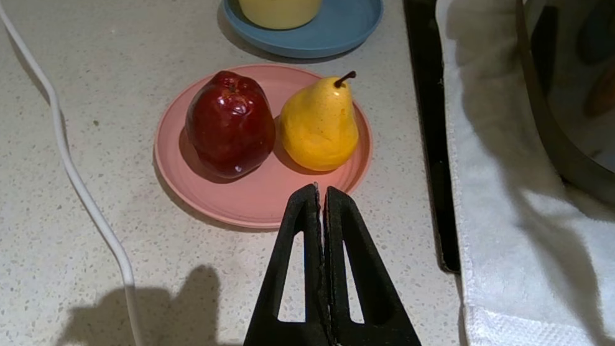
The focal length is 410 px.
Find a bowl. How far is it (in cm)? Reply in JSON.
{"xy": [280, 9], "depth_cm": 45.3}
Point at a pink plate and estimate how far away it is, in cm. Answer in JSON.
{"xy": [244, 201], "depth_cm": 34.5}
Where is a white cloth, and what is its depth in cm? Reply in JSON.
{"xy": [567, 259], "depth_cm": 32.1}
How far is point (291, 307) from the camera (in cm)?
29.6
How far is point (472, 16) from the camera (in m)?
0.476
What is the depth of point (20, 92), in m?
0.413
